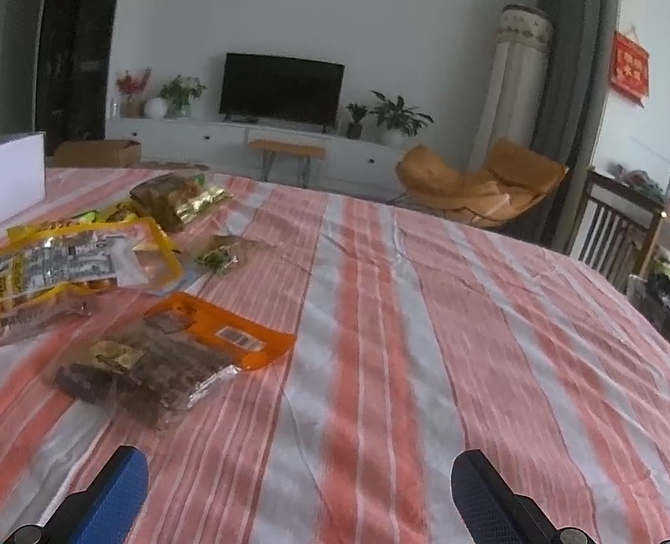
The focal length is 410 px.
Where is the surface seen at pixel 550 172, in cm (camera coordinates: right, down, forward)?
(118.9, -58.8, 199.0)

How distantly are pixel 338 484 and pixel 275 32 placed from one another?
3.16 metres

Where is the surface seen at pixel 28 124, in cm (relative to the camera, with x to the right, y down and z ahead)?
(-288.9, -160.5, 296.6)

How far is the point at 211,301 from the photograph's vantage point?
30.4cm

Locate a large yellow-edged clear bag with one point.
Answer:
[64,279]

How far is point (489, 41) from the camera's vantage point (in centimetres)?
259.1

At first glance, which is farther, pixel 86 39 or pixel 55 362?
pixel 86 39

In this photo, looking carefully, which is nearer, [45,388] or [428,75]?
[45,388]

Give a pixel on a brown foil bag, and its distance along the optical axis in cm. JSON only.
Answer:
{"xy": [176, 200], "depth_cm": 40.3}

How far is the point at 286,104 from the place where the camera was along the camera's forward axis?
9.350ft

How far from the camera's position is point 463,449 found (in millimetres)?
210

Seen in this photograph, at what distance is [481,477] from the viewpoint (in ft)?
0.29

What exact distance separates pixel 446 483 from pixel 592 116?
2.64m

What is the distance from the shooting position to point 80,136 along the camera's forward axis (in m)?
2.84

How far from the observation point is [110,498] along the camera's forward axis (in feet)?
0.24

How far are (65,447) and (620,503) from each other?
32.4 cm

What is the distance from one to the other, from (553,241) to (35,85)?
4218 millimetres

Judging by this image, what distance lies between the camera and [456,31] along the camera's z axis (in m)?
2.59

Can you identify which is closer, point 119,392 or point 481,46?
point 119,392
